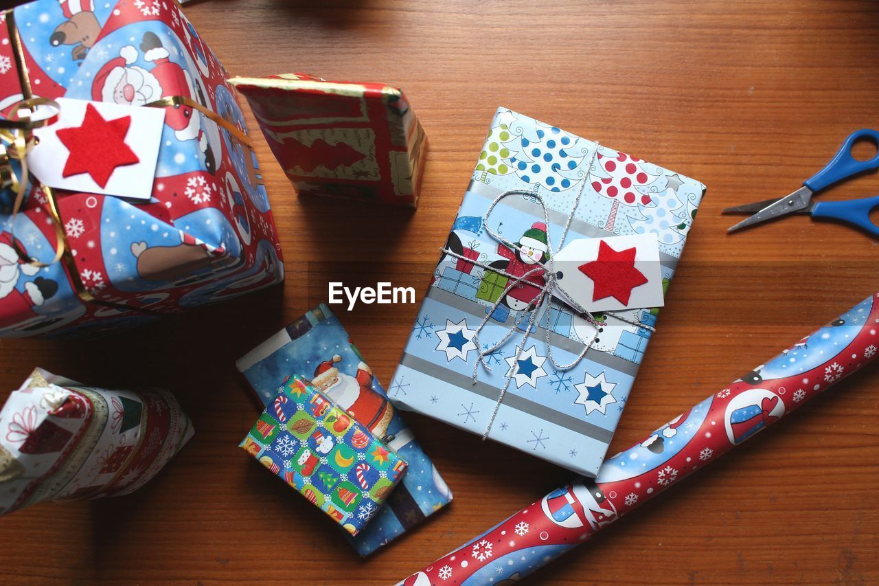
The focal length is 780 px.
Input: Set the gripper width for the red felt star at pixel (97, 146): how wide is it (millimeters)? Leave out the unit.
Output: 48
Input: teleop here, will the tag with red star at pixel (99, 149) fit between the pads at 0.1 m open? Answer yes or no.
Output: yes
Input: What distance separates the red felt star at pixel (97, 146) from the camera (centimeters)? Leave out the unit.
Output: 45.6
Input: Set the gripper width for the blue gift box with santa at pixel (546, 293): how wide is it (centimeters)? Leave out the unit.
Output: 16.1
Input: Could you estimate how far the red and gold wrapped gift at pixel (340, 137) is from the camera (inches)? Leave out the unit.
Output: 20.3
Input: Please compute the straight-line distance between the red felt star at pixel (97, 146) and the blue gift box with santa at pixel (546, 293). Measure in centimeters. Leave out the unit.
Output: 30.8
